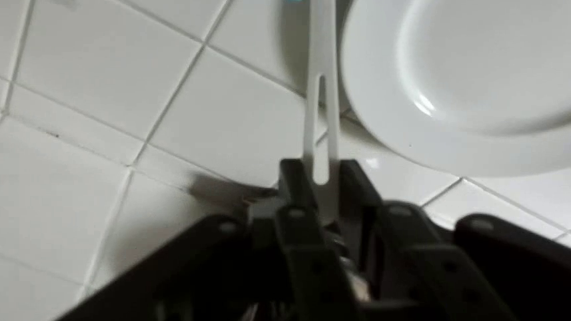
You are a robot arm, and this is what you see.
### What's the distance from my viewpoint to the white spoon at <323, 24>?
About 0.160 metres

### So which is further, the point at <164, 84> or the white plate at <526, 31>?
The point at <164, 84>

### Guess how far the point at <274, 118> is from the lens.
About 0.360 metres

